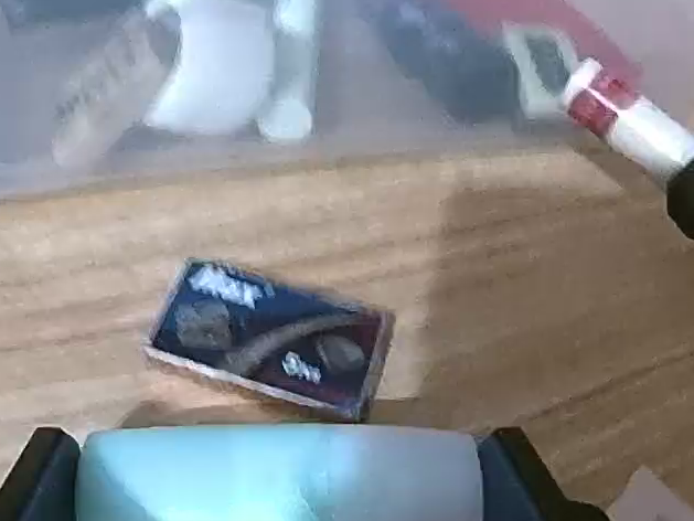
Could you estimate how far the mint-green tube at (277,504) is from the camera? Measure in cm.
10.7 centimeters
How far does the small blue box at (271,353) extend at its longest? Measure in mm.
50 millimeters
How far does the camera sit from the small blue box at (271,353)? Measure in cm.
14.3 centimeters
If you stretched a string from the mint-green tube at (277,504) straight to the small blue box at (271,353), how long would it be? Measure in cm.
4.1 centimeters
